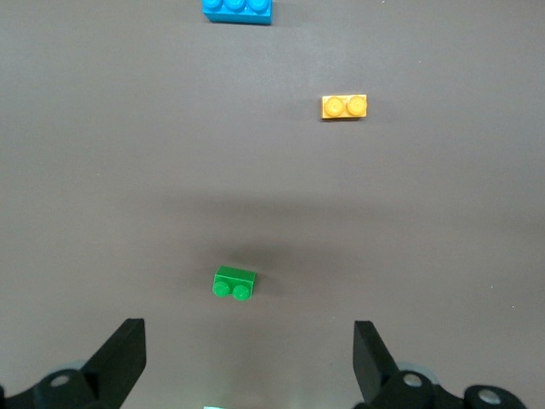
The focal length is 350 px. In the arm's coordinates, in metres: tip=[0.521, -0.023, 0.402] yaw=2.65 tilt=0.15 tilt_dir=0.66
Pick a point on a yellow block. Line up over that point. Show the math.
Yellow block: at (338, 106)
Going straight down, the gripper lands at: (283, 175)
Error right in the image: about 0.080 m
Error up in the image: about 0.105 m
Image right, in the arm's axes = (cos(yaw), sin(yaw)) = (cos(2.65), sin(2.65)) = (-0.882, 0.472)
Image up, in the arm's axes = (-sin(yaw), cos(yaw)) = (-0.472, -0.882)
Move = error right * image right + error up * image up = 0.080 * (-0.882, 0.472) + 0.105 * (-0.472, -0.882) = (-0.120, -0.055) m
Target = tip + move = (0.521, -0.023) + (-0.120, -0.055) = (0.401, -0.078) m
Length of the move = sqrt((-0.120)^2 + (-0.055)^2) = 0.132 m
Lined up before the move (within 0.02 m)? 0.132 >= 0.02, so no
